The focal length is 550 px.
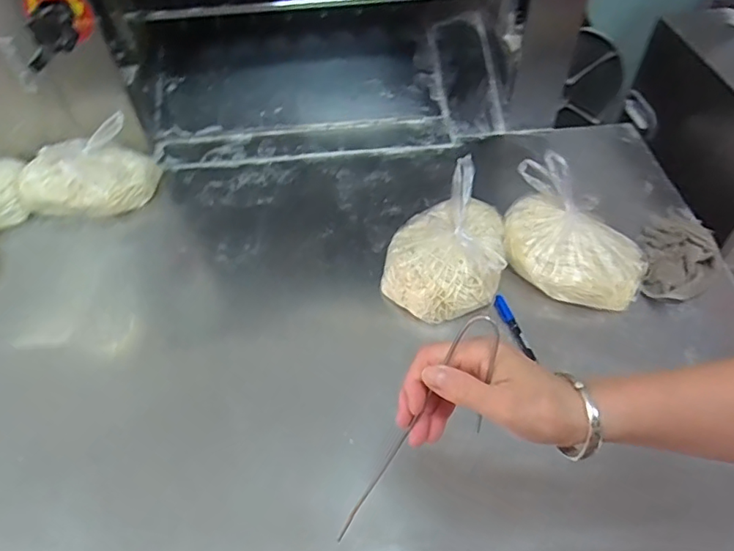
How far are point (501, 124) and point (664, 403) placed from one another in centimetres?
76.8

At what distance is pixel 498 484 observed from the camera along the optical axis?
2.050ft

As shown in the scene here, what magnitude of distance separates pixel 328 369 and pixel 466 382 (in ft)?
1.259

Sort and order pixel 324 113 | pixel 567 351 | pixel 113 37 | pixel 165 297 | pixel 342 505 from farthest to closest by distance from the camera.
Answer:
pixel 324 113
pixel 113 37
pixel 165 297
pixel 567 351
pixel 342 505

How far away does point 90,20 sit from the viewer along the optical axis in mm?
806

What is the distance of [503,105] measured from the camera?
3.382 feet

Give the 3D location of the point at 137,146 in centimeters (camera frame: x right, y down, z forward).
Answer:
(-40.9, -23.0, 97.1)

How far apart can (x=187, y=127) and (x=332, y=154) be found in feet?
0.974

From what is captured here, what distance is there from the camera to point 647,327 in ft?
2.392

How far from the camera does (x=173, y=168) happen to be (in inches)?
39.06

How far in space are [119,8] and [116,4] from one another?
1.0 cm

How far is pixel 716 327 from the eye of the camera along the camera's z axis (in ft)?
2.351

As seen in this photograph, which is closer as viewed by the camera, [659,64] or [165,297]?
[165,297]

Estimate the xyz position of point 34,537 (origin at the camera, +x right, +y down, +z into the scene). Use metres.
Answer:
(-0.367, 0.289, 0.601)

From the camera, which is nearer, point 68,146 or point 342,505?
point 342,505

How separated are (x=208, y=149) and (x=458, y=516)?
76.4 cm

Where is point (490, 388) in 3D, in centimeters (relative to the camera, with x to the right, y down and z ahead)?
(7.9, 7.3, 35.0)

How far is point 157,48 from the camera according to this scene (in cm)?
109.2

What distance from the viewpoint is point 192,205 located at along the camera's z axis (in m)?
0.927

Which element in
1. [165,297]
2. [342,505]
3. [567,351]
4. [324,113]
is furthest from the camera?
[324,113]

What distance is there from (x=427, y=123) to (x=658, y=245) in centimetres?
46.1

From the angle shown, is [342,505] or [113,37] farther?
[113,37]

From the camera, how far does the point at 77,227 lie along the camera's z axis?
35.60 inches
